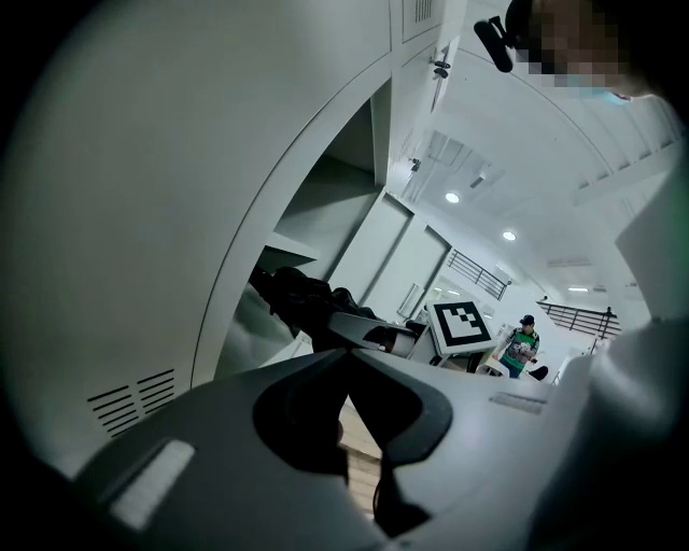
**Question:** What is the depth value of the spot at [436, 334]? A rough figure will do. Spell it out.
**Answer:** five inches

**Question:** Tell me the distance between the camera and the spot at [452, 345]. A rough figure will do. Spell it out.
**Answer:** five inches

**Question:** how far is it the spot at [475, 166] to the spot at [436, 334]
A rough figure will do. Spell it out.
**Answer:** two hundred one inches

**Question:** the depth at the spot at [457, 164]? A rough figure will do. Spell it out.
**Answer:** one hundred thirty-three inches

